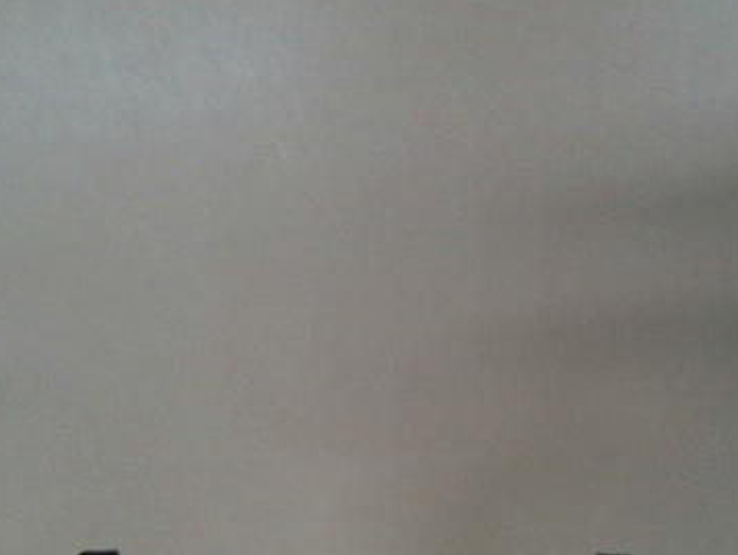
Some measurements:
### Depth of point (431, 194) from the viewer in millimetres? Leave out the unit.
593

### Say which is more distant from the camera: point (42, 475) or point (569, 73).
point (42, 475)

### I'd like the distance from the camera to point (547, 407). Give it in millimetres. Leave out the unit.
620

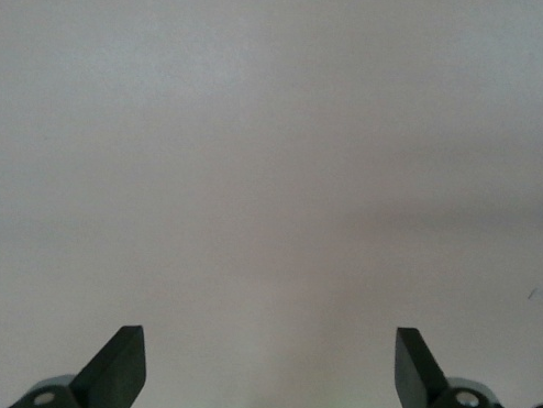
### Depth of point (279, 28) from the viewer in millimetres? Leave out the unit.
558

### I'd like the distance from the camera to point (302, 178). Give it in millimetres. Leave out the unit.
605

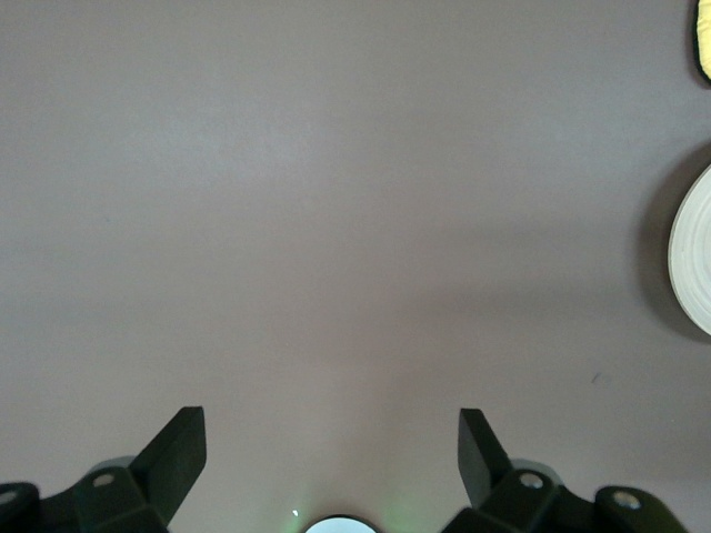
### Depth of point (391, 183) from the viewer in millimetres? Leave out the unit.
587

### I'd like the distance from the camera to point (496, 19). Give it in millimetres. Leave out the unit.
540

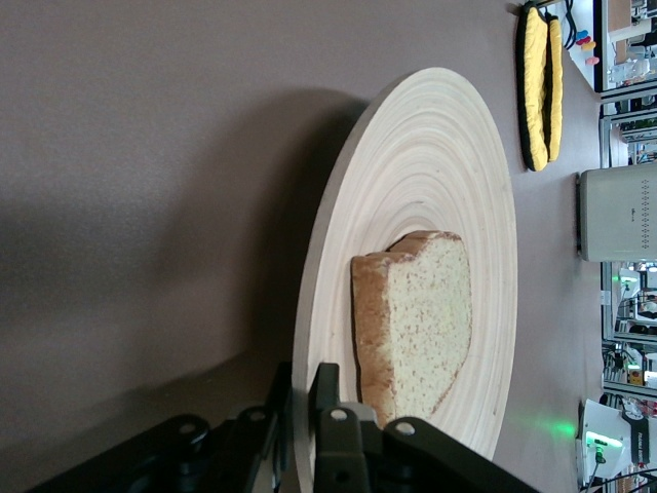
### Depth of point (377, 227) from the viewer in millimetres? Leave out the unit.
219

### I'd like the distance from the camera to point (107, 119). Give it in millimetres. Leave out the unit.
132

